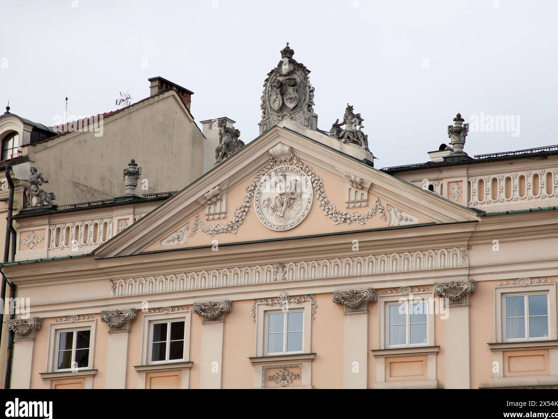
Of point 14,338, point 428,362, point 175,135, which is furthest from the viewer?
point 175,135

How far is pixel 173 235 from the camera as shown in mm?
29812

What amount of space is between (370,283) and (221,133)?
5.45 m

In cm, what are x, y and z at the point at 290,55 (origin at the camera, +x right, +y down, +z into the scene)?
(27, -358, 2935)

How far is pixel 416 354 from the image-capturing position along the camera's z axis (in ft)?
86.8

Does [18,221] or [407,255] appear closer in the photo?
[407,255]

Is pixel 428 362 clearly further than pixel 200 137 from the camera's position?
No

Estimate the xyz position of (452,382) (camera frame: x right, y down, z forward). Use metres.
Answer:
(3.57, 3.56, 25.94)

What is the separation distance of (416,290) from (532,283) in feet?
8.23

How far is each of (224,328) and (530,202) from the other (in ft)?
24.6

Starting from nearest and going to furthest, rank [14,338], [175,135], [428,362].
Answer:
[428,362] < [14,338] < [175,135]

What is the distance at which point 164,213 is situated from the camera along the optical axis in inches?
1172

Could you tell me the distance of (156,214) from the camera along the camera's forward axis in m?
29.8

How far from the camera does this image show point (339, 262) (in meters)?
27.8

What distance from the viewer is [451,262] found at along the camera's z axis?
2672 cm

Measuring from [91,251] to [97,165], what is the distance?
200 inches

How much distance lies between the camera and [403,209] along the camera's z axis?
89.7 ft

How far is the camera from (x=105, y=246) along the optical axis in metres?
30.2

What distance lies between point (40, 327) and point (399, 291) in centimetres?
932

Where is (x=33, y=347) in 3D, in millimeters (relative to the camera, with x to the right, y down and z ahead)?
(-6002, 3368, 30821)

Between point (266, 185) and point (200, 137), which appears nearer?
point (266, 185)

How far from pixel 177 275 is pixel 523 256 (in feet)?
27.1

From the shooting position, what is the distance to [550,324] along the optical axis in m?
25.5
